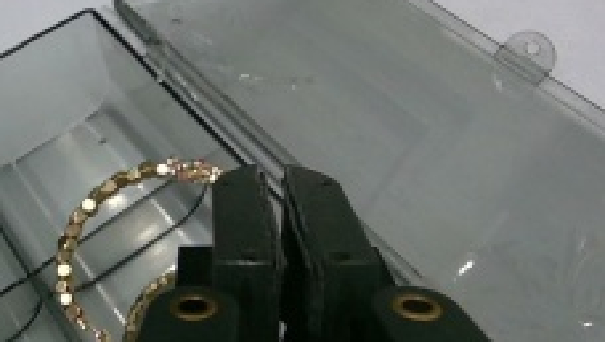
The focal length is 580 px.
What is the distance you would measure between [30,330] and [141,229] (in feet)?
0.148

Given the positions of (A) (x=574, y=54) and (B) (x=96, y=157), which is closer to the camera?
(B) (x=96, y=157)

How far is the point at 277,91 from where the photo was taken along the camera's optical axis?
216mm

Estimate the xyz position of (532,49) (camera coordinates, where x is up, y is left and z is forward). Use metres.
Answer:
(0.045, -0.084, 0.227)

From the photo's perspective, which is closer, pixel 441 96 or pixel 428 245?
pixel 428 245

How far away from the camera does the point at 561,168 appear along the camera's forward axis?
0.678 ft

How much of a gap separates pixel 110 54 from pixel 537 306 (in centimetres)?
15.3

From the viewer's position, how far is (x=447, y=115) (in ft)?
0.715

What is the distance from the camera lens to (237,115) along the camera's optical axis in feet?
0.521

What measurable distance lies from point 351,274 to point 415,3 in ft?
0.649

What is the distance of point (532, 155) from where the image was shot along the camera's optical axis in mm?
209

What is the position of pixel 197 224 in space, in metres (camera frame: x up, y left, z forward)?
(-0.017, 0.034, 0.183)

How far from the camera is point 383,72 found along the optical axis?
8.99 inches

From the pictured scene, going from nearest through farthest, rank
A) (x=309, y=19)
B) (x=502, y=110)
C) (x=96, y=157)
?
1. (x=96, y=157)
2. (x=502, y=110)
3. (x=309, y=19)

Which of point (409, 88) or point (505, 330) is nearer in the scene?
point (505, 330)

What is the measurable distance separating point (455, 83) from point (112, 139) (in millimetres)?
129

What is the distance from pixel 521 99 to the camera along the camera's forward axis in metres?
0.223

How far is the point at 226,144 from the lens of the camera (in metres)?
0.153

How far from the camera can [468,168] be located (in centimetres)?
20.5

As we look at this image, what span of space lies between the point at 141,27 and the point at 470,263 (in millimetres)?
125

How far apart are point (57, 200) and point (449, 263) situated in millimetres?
129

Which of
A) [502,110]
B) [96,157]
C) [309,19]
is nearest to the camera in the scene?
[96,157]

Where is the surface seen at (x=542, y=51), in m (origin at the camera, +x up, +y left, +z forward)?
(0.044, -0.087, 0.226)
